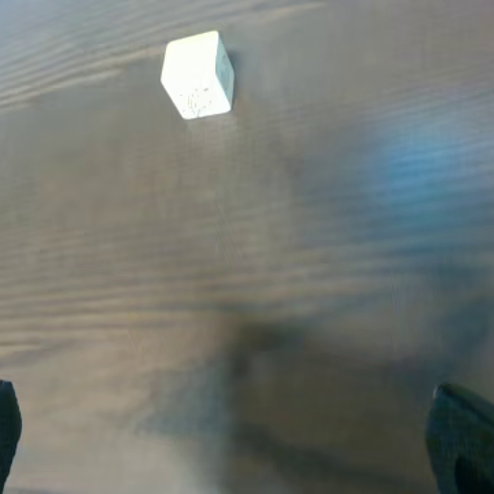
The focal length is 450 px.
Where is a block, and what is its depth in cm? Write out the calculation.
Position in the image: (198, 70)
Edge pixels: (187, 37), (207, 115)
Size in the image = sqrt((207 - 187)^2 + (115 - 37)^2) = 81 px
Actual size: about 4.2 cm
Distance = focal length * actual size / size in the image = 450 * 4.2 / 81 = 23.3 cm
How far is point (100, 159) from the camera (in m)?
0.266
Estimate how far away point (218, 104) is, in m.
0.244
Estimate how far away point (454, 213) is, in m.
0.182
